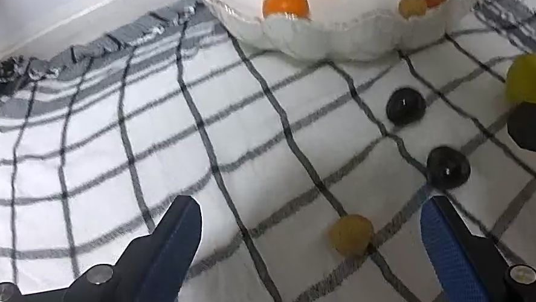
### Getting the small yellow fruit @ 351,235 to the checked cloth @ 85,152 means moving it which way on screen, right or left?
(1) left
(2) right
1

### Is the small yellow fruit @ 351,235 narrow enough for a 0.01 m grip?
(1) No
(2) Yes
1

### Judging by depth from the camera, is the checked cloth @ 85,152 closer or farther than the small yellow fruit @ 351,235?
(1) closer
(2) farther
2

